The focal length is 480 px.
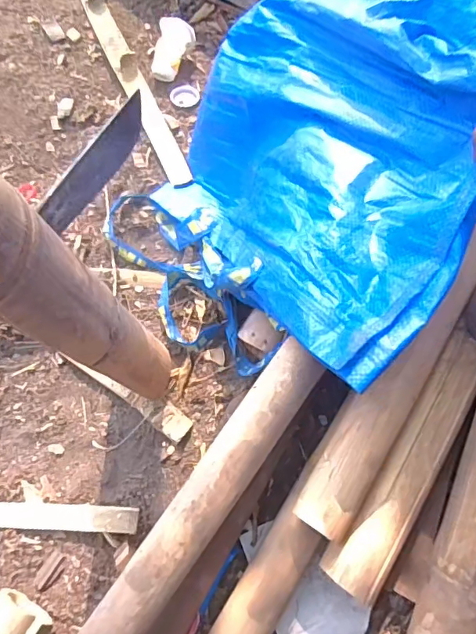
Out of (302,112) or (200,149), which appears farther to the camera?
(200,149)

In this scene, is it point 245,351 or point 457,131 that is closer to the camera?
point 457,131

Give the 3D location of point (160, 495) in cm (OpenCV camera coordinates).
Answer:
(-10.6, 24.5, 66.7)

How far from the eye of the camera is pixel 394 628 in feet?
2.02

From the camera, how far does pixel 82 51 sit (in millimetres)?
891

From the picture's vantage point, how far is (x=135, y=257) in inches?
29.63

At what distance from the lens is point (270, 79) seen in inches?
24.53

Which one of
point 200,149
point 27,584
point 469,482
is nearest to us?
point 469,482

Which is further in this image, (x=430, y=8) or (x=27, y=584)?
(x=27, y=584)

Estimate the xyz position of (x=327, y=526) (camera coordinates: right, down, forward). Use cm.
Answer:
(9.7, 22.6, 52.1)

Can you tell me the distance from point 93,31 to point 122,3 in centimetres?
9.3

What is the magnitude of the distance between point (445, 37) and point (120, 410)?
617mm

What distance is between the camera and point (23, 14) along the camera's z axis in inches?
35.44

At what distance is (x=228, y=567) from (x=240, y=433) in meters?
0.21

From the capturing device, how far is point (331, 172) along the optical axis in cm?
55.4

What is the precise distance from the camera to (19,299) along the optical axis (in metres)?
0.30

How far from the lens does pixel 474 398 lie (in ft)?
1.97

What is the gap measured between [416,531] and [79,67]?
0.93 m

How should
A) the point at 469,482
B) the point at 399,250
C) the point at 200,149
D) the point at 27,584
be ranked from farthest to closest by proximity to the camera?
1. the point at 200,149
2. the point at 27,584
3. the point at 469,482
4. the point at 399,250

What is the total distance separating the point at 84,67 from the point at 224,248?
46.5 cm

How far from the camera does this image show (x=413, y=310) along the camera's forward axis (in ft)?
1.51

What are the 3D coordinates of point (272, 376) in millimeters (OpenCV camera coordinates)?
(40, 69, 555)

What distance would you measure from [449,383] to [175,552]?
1.227 ft
